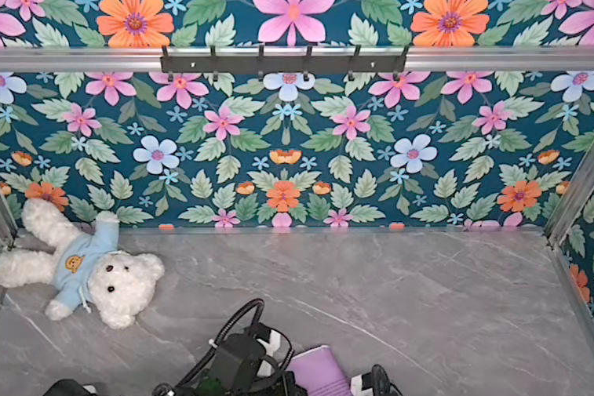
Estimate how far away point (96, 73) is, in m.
0.980
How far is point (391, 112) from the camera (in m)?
1.050
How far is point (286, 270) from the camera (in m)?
1.167
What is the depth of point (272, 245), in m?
1.214
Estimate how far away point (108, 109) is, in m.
1.037
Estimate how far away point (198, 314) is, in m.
1.074
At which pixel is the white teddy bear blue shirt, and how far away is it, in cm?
(85, 266), 105.5 cm
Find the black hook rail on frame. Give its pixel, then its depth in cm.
(213, 63), 93.2 cm
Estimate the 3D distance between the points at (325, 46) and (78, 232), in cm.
56.3
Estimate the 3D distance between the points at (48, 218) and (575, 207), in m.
1.066
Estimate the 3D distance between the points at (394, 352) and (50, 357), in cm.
62.0
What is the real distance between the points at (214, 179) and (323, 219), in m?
0.255
